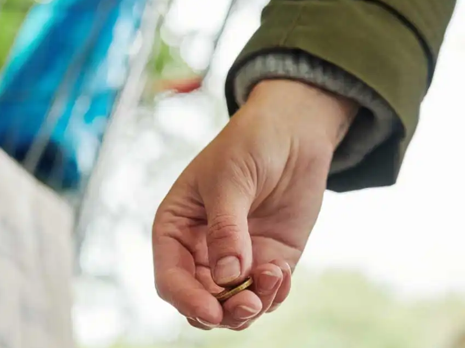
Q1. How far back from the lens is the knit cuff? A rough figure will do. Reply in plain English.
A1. The knit cuff appears at a camera distance of 64 centimetres.

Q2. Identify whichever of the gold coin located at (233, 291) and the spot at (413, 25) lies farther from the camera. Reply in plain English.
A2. Of the gold coin located at (233, 291) and the spot at (413, 25), the one with the larger depth is the spot at (413, 25).

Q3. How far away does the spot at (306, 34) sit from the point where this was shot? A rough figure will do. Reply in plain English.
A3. Seen from the camera, the spot at (306, 34) lies at a depth of 64 centimetres.

